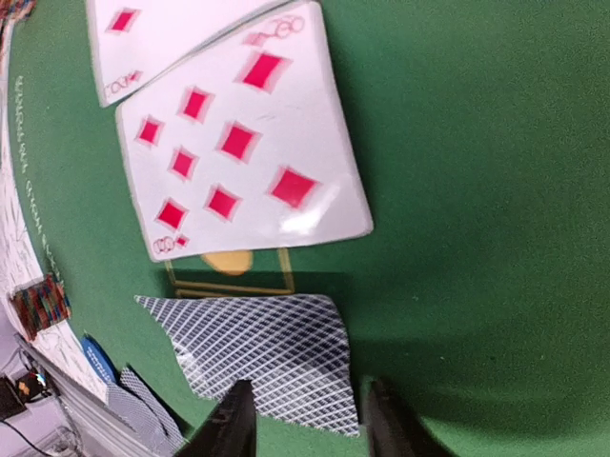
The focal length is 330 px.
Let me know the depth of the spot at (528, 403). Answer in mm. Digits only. 72
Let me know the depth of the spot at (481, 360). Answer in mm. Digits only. 75
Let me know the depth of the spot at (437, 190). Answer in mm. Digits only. 69
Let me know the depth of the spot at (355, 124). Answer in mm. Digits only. 73
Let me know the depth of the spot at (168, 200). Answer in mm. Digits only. 106
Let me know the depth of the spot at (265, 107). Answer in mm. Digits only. 79
